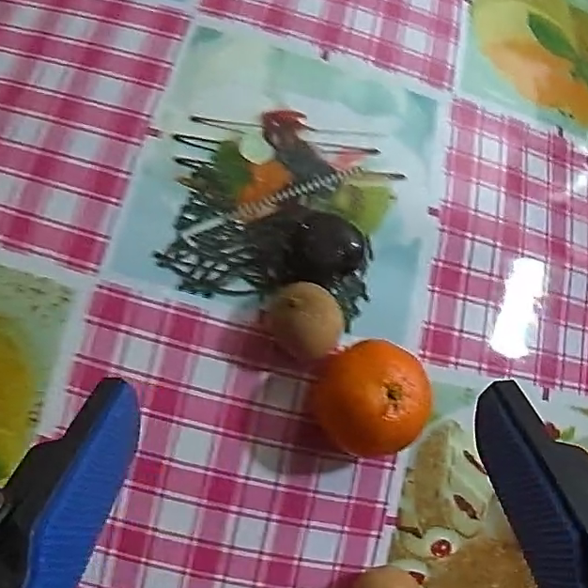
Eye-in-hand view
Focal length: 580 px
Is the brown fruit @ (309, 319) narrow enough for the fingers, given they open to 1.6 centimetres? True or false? False
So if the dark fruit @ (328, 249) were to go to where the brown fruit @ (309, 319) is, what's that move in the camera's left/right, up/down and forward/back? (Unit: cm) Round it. 1 centimetre to the left / 2 centimetres down / 1 centimetre back
